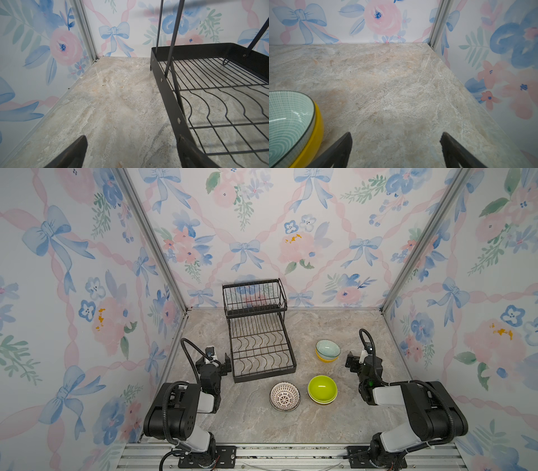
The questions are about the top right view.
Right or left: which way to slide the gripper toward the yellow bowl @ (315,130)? Left
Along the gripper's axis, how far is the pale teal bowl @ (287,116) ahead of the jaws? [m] 0.04 m
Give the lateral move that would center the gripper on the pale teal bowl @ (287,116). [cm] Left by 17 cm
